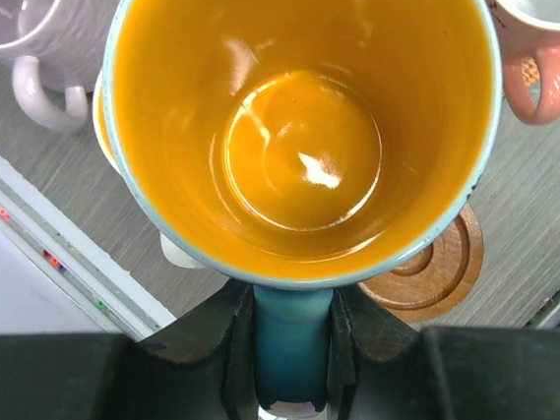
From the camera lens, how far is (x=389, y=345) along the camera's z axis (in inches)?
2.86

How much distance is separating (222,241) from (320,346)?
36 millimetres

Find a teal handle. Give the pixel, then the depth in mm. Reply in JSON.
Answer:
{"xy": [291, 347], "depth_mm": 106}

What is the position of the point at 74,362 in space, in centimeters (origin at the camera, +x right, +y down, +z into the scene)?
(-1.6, 1.2, 3.4)

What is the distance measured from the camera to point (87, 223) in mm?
366

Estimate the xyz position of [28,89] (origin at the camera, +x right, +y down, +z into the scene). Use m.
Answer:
(-0.157, -0.075, 0.272)

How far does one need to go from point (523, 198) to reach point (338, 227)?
226mm

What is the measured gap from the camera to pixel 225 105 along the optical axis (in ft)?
0.438

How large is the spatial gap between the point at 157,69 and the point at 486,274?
285mm

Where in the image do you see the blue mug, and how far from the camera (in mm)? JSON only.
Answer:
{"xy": [296, 126], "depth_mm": 141}

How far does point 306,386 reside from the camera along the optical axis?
109 millimetres

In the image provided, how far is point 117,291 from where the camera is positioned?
371mm

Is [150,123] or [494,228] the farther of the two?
[494,228]

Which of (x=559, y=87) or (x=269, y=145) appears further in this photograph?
(x=559, y=87)

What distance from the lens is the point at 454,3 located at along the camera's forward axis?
85 mm

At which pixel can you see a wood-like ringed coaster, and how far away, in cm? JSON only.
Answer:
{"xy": [434, 268], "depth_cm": 30.4}

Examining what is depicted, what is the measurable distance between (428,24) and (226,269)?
0.230ft

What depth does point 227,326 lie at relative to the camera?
0.281 ft

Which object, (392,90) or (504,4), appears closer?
(392,90)

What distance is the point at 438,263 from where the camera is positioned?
30.4 cm
